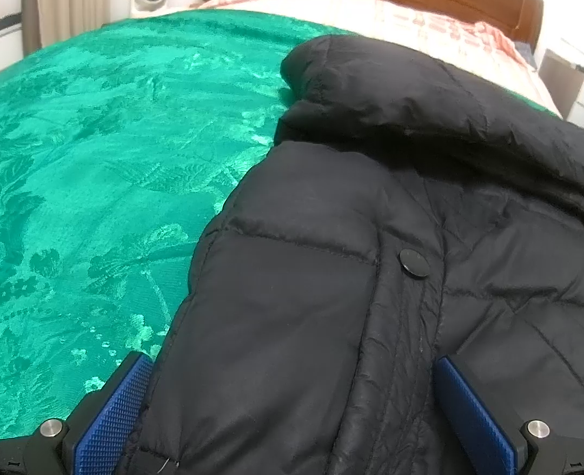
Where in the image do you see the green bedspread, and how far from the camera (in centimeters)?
(26,202), 16.1 centimeters

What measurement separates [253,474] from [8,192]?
226 millimetres

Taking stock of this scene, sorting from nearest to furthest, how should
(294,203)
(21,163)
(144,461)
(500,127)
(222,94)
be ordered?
(144,461) < (294,203) < (500,127) < (21,163) < (222,94)

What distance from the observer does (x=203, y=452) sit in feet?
0.229

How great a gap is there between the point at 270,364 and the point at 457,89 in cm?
19.5

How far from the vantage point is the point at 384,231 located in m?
0.137

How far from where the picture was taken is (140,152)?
20.8cm

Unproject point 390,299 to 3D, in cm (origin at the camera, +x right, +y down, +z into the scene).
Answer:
(3.4, 2.1, 11.1)

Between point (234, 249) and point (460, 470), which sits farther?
point (234, 249)

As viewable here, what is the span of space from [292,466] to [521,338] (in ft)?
0.341

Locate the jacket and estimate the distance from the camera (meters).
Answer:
(404,284), 0.118 meters

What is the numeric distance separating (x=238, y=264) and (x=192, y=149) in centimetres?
13.3

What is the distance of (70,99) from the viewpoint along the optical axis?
0.904ft

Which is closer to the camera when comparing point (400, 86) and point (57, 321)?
point (57, 321)

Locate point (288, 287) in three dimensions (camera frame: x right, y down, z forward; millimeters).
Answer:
(-1, 17, 110)

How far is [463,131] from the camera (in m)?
0.164

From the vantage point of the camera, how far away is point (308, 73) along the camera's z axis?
0.641 feet

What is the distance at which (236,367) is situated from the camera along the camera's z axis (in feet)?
0.284

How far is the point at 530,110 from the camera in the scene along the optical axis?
19.1 centimetres
